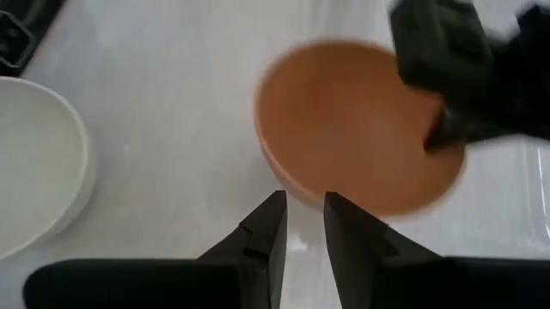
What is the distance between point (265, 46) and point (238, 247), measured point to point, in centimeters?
31.8 centimetres
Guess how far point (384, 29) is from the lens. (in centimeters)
38.0 centimetres
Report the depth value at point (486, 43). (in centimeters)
12.2 centimetres
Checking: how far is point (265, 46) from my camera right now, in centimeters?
34.1 centimetres
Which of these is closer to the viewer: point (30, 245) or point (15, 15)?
Point (30, 245)
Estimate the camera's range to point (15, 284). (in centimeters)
23.7 centimetres
